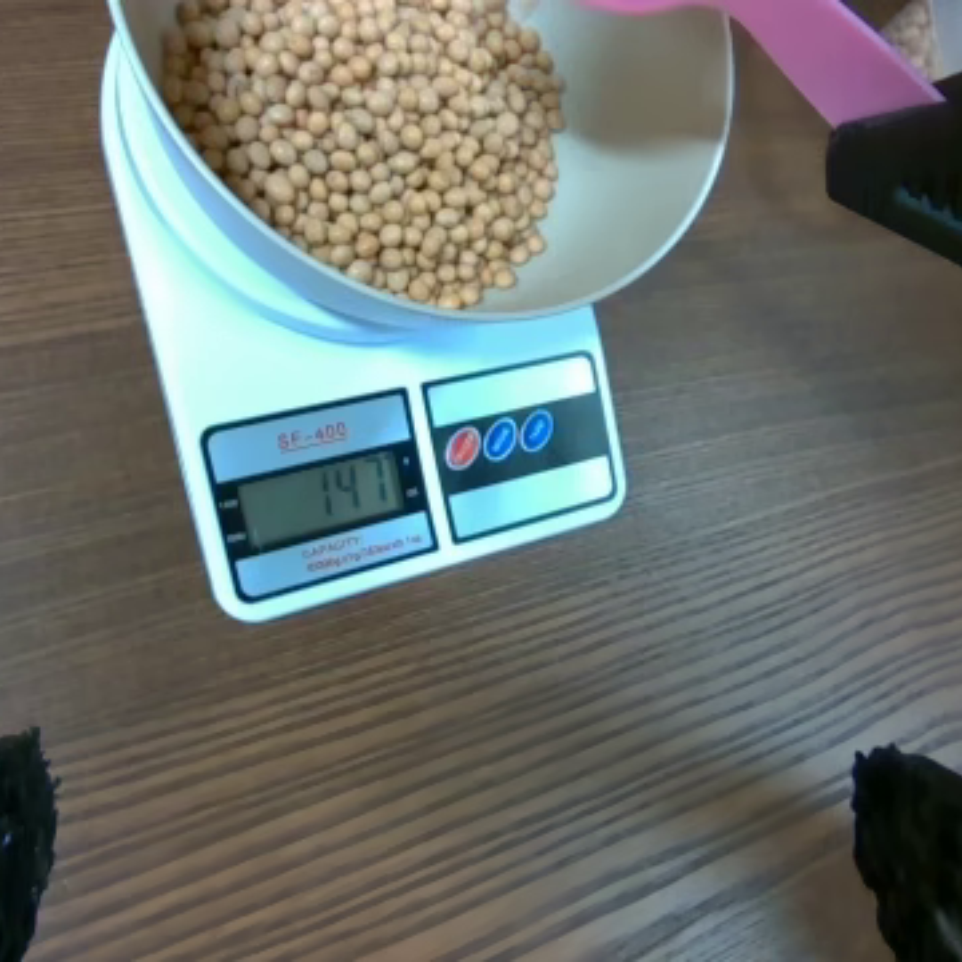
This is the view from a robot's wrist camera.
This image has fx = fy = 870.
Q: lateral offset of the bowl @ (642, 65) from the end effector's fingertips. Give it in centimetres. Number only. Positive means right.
5.2

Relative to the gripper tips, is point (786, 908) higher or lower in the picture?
lower

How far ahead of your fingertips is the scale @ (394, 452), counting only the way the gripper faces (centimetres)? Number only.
19.0

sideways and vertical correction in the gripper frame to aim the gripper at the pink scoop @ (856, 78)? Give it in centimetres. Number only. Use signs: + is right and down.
(7.9, -6.9)

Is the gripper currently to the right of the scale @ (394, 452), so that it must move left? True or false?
true

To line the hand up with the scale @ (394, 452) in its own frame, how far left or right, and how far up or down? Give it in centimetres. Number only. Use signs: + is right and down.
(-2.7, 4.5)

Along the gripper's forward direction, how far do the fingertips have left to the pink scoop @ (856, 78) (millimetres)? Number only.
126

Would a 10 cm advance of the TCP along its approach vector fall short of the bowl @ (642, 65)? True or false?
true

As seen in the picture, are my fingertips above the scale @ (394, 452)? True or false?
false

